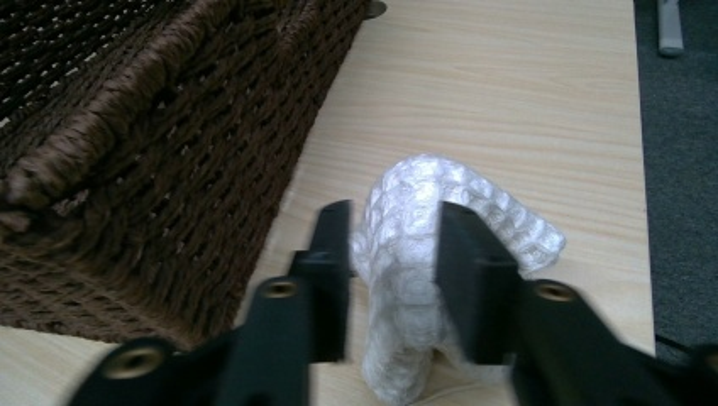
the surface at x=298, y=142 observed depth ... 25.4 centimeters
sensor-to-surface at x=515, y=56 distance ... 30.5 centimeters
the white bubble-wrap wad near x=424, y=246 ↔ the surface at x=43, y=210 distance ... 10.7 centimeters
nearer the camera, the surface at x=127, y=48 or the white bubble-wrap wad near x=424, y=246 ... the white bubble-wrap wad near x=424, y=246
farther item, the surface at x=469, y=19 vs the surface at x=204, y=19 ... the surface at x=469, y=19
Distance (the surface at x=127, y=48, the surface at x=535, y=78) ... 38.6 centimeters
